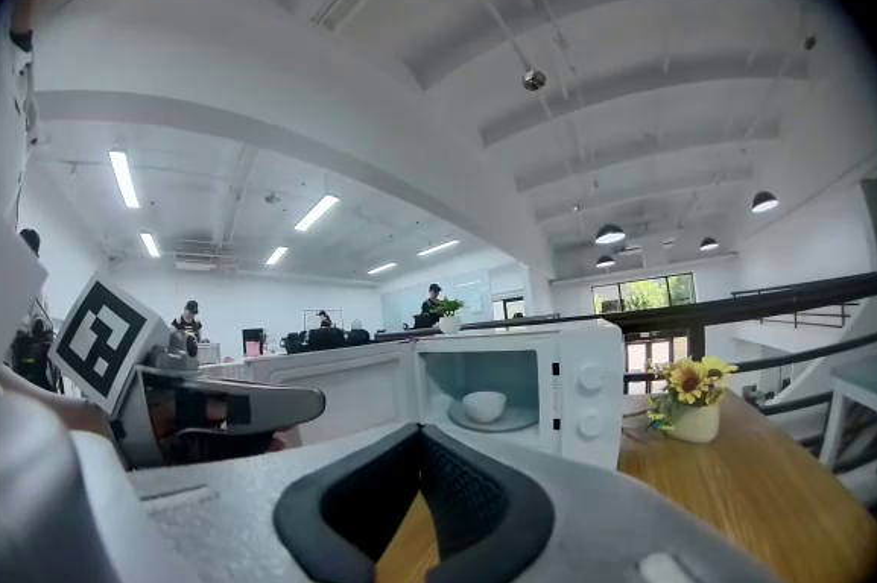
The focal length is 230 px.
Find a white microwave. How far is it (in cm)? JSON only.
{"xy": [558, 377], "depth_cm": 36.3}
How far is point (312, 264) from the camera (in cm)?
536.1
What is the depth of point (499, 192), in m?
3.21
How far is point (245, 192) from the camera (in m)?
2.80
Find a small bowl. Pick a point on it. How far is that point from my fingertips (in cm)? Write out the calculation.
Where the fingertips would meet: pixel (412, 423), depth ≈ 10.7 cm
Small bowl: pixel (484, 406), depth ≈ 49.4 cm
Forward = object depth − fingertip depth = 49.4 − 10.7 = 38.7 cm
Right of the fingertips ≈ 13.7 cm
Down from the fingertips ≈ 15.3 cm
Distance = √(forward² + right² + down²) = √(38.7² + 13.7² + 15.3²) = 43.8 cm
